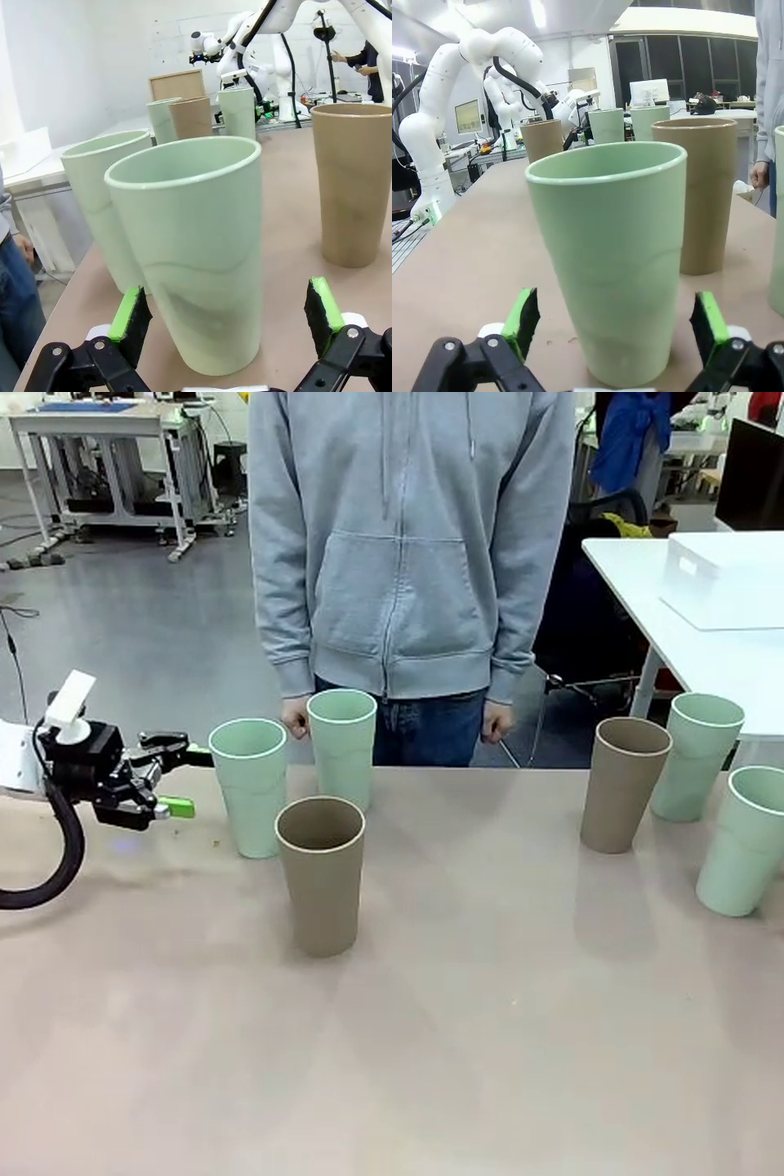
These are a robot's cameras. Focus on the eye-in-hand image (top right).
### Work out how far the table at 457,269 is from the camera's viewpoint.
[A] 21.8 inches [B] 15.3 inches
B

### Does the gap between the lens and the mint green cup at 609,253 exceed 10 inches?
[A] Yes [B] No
B

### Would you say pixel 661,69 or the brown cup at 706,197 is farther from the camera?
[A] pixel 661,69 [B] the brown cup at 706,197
A

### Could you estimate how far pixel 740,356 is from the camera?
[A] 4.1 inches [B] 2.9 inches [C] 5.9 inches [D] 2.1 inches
B

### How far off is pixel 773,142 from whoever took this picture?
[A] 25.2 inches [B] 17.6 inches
A

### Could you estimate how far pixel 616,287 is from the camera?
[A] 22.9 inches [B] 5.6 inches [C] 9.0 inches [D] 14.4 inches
B

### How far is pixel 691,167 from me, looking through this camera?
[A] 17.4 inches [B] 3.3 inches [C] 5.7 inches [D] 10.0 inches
D

